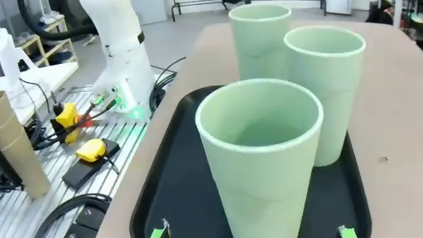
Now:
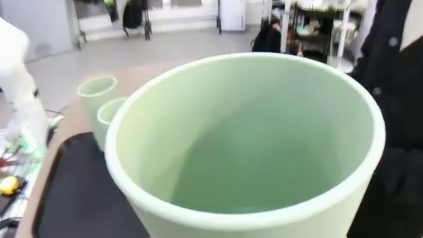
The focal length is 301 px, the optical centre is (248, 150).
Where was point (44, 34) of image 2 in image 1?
[136, 3]
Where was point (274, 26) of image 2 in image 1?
[385, 11]
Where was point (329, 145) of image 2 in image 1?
out of view
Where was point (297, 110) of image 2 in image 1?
out of view
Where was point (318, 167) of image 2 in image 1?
out of view
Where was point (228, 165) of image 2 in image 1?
out of view
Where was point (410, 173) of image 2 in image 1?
out of view
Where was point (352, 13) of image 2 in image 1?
out of view
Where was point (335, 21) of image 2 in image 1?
out of view
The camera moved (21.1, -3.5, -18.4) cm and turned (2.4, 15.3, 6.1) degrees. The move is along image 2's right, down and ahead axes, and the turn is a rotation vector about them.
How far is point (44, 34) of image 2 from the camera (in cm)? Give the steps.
Match in image 1: (136, 3)
Lens distortion: too large to triangulate
Depth ≈ 324.9 cm
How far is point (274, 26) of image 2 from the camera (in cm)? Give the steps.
Match in image 1: (385, 11)
Lens distortion: too large to triangulate
Depth ≈ 314.4 cm
